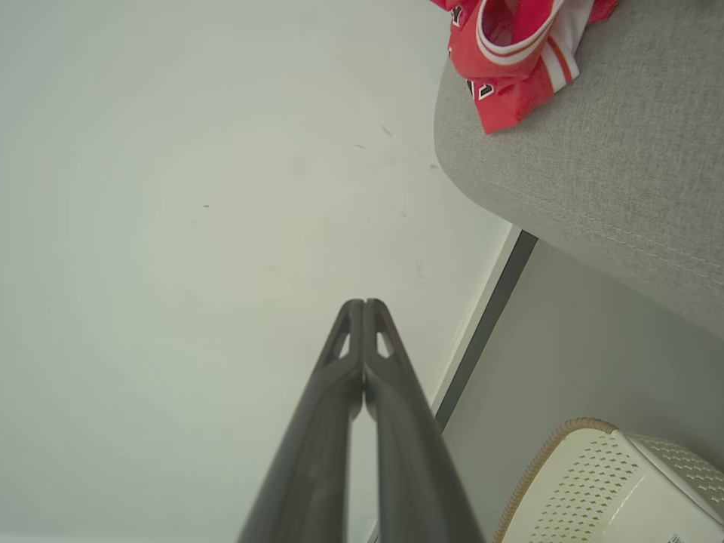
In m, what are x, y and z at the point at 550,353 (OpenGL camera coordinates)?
(0.334, -0.145, -0.634)

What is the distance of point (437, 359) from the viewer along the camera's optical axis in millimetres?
797

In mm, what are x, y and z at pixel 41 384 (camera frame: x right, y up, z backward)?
(-606, -213, -687)

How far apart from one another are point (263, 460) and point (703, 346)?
868mm

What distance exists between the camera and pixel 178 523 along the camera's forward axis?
921 mm

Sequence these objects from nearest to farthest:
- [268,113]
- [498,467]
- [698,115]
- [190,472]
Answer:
[698,115] < [268,113] < [498,467] < [190,472]

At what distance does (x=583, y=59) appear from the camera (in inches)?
7.94

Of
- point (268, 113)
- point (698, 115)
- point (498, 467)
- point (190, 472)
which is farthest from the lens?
point (190, 472)

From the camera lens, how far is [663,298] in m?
0.196

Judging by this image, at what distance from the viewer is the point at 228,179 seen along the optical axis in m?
0.584

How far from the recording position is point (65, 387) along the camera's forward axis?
0.696m

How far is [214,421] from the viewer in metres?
0.788

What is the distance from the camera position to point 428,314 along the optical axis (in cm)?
74.1

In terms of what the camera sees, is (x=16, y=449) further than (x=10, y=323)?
Yes

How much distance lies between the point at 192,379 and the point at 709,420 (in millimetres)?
813

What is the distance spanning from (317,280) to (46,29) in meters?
0.491

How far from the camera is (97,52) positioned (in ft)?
1.622

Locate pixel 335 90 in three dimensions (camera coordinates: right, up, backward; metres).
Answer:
(-0.038, 0.260, -0.551)

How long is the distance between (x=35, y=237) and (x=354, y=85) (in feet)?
1.761

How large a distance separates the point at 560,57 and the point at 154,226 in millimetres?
590

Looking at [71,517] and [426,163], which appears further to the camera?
[71,517]

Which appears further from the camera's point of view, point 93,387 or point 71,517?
point 71,517

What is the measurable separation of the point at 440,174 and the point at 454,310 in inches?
10.86
